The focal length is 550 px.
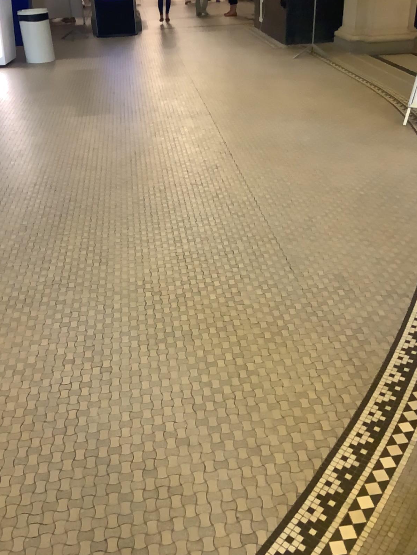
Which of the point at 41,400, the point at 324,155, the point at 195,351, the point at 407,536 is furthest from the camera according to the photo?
the point at 324,155

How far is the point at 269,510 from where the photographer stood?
1.70 m

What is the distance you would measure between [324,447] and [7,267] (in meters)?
1.99

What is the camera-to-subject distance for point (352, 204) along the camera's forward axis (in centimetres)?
362

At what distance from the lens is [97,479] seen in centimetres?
181

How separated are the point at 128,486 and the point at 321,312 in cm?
125

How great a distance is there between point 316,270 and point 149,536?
1699 mm

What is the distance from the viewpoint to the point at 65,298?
2.75 metres

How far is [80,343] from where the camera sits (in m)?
2.43

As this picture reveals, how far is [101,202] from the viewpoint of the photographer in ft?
12.4

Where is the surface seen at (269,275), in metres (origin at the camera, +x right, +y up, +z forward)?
(0.32, 0.01, 2.90)

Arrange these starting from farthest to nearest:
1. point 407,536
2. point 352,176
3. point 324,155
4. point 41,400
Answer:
point 324,155 > point 352,176 > point 41,400 > point 407,536

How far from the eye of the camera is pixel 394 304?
8.69ft

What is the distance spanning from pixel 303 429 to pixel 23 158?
11.8ft

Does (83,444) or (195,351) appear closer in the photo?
(83,444)

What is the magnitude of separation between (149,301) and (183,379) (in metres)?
0.60

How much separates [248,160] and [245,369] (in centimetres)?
251

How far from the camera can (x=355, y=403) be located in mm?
2085

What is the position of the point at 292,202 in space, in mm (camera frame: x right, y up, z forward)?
(560, 499, 3690)

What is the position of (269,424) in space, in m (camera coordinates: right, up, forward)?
(0.22, -0.53, 2.01)

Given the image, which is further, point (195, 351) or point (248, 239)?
point (248, 239)

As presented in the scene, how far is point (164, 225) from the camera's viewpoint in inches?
136
